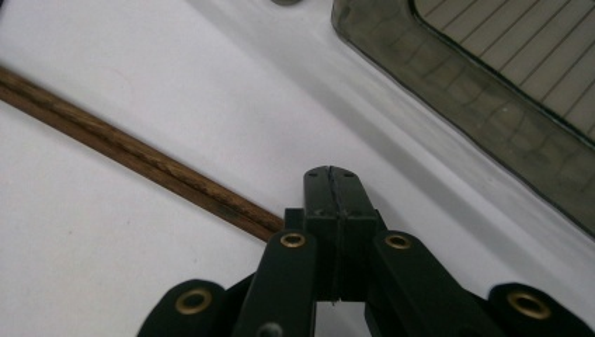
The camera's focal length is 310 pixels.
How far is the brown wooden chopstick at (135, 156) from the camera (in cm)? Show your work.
Physical span: about 1.0 cm
Endpoints: (130, 167), (142, 144)
Span in the image = sqrt((142 - 130)^2 + (167 - 144)^2) = 26 px
Depth = focal length * physical span / span in the image = 310 * 1.0 / 26 = 11.9 cm
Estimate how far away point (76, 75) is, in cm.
13.4
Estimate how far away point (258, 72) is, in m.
0.133
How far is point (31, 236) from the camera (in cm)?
10.9
